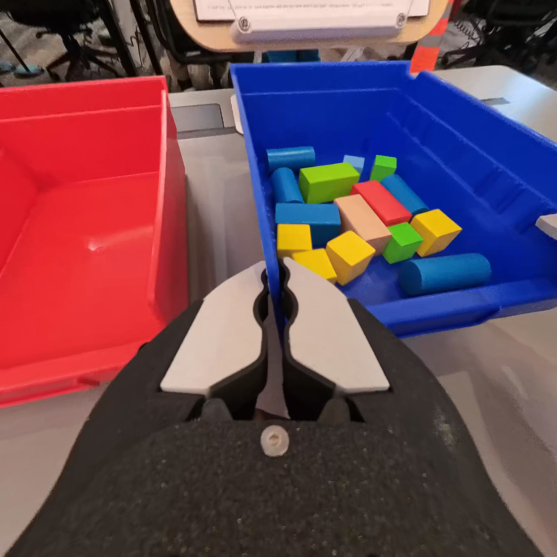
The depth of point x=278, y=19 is 26.1 cm.
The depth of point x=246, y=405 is 17.0 cm.
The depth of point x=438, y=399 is 6.0 cm.
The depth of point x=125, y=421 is 5.6 cm.
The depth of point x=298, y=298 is 9.5 cm.
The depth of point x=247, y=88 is 26.0 cm.
